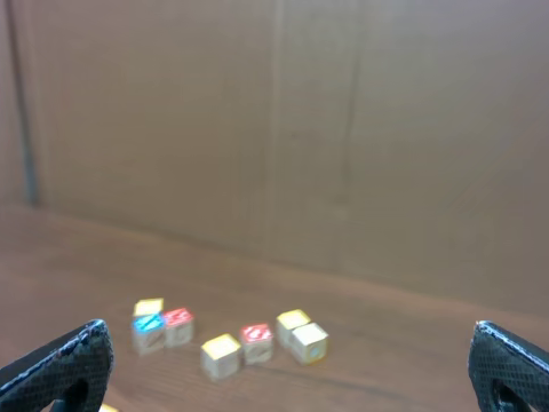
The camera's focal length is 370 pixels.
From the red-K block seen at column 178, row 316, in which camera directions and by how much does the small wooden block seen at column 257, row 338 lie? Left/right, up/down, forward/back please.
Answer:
right by 10.0 cm, down by 1.5 cm, back by 3.1 cm
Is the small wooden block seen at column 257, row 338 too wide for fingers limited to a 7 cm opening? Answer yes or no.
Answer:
no
